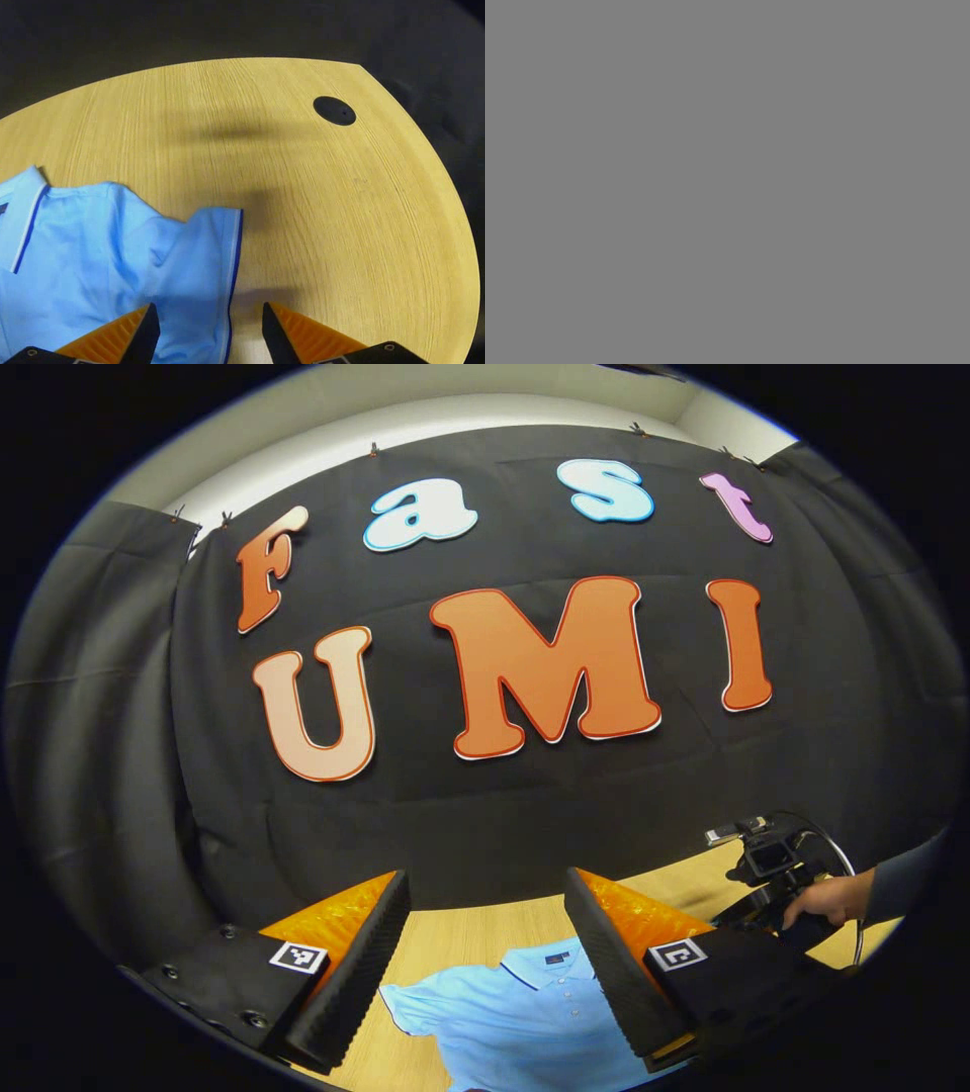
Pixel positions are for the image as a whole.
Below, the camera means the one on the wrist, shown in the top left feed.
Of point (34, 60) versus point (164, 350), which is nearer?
point (164, 350)

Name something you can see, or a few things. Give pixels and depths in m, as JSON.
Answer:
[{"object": "wooden table", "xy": [323, 230], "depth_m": 0.171}, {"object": "light blue polo shirt", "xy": [63, 267], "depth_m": 0.136}]

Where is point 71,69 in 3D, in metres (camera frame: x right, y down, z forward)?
(-0.222, -0.187, 0.230)

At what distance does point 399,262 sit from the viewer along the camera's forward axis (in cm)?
15.6

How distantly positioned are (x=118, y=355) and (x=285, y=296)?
0.371 feet

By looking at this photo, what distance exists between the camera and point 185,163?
7.81 inches

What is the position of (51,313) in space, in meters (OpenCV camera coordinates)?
(-0.147, 0.115, 0.113)

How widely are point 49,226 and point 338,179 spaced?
253mm

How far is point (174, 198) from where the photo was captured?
0.588 ft

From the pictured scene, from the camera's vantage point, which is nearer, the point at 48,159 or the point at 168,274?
the point at 168,274

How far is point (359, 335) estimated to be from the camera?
0.124 metres

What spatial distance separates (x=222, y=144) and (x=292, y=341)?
0.180 m

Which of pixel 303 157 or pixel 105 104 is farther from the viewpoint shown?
pixel 105 104

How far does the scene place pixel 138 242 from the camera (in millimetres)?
158

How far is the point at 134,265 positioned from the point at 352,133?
249mm

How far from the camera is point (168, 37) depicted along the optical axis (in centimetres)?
23.7

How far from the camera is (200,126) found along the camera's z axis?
22.3 centimetres

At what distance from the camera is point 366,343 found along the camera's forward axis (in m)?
0.120
